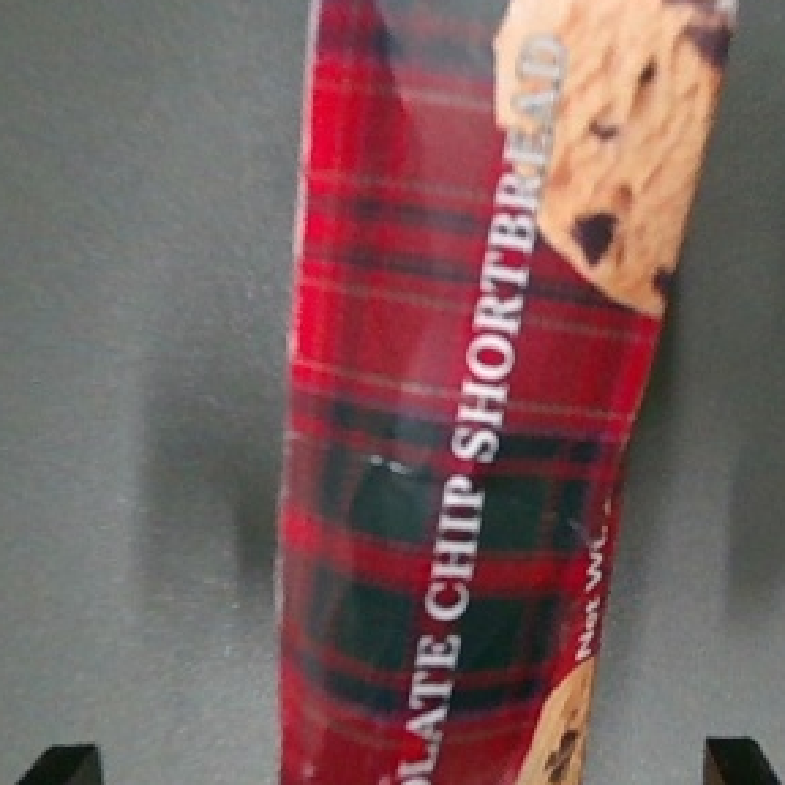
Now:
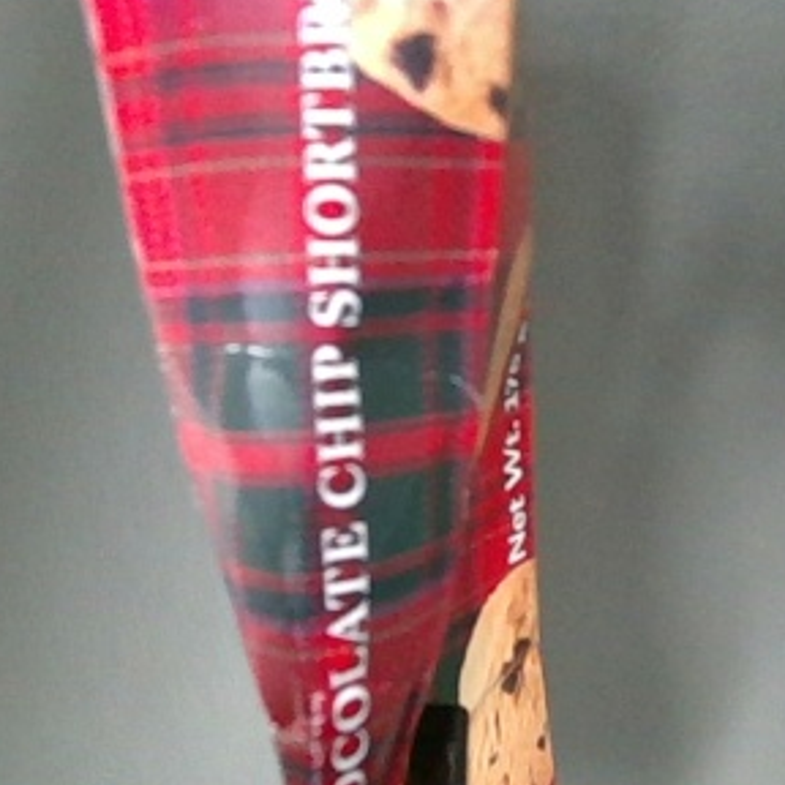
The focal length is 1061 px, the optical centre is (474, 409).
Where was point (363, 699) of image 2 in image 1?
moved
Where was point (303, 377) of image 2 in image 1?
moved
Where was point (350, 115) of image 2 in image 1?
moved
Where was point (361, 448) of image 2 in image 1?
moved
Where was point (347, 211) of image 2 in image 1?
moved
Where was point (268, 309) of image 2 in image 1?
moved
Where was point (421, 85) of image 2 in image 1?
moved
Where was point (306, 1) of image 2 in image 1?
moved
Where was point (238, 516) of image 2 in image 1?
moved
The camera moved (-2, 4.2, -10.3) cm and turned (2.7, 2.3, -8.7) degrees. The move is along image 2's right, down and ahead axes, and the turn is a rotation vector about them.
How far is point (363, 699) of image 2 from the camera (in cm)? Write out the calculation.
Match in image 1: it moved, so can't triangulate
Depth by eye ≈ 9.7 cm
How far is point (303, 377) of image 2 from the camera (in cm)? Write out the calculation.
Match in image 1: it moved, so can't triangulate
Depth by eye ≈ 8.8 cm
